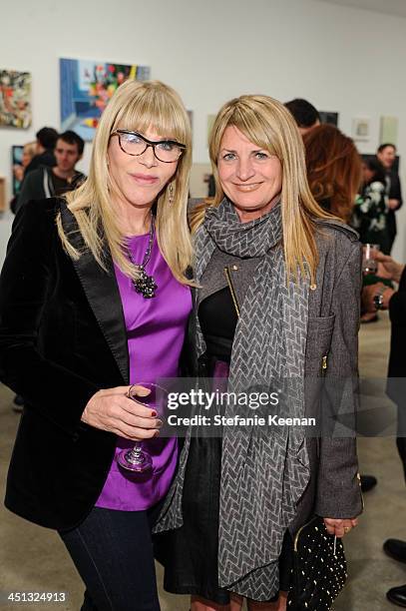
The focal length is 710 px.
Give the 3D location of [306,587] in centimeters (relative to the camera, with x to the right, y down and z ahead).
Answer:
(28, 77, 192)

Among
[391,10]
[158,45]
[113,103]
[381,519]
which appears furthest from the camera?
[391,10]

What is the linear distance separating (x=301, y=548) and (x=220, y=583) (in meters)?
0.26

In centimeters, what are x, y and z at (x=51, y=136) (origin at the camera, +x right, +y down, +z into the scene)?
(-132, -147, 616)

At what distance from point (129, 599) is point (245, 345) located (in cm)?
70

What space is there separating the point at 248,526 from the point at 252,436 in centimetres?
25

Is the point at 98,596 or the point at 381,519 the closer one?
the point at 98,596

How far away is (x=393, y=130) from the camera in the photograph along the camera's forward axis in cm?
1023

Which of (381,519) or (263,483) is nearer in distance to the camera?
(263,483)

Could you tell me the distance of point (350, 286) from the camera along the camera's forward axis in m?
1.88

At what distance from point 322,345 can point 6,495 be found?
0.91 m

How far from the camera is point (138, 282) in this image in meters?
1.77

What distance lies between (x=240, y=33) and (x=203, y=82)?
0.79 m

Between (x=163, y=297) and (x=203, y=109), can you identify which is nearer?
(x=163, y=297)

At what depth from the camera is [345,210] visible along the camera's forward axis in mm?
3559

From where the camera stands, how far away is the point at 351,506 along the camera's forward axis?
1949 millimetres

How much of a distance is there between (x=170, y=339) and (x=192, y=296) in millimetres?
155

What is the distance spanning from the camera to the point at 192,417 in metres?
1.96

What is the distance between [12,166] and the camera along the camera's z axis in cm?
730

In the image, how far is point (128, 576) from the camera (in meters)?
1.76

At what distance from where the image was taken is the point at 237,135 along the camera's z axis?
6.24 ft

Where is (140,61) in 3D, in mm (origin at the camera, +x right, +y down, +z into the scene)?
(-703, -2726, 7895)

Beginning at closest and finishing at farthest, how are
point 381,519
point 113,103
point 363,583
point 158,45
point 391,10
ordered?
1. point 113,103
2. point 363,583
3. point 381,519
4. point 158,45
5. point 391,10
